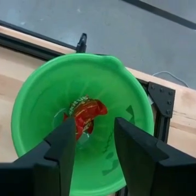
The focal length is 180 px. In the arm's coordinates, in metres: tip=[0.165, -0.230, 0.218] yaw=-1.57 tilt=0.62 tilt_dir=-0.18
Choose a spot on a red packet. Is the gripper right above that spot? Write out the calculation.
Red packet: at (86, 114)
Spot straight below the gripper: (72, 137)
Error right in the image ~ 0.017 m
Error up in the image ~ 0.035 m
Image right, in the arm's axes = (cos(yaw), sin(yaw)) = (cos(-1.57), sin(-1.57)) = (0.001, -1.000)
Image up, in the arm's axes = (-sin(yaw), cos(yaw)) = (1.000, 0.001)
Move = error right * image right + error up * image up = 0.017 * (0.001, -1.000) + 0.035 * (1.000, 0.001) = (0.035, -0.017) m
Goal = tip + move = (0.165, -0.230) + (0.035, -0.017) = (0.200, -0.247) m
Length of the move = sqrt(0.035**2 + (-0.017)**2) = 0.039 m
Lined up (within 0.02 m)? 0.039 >= 0.02, so no
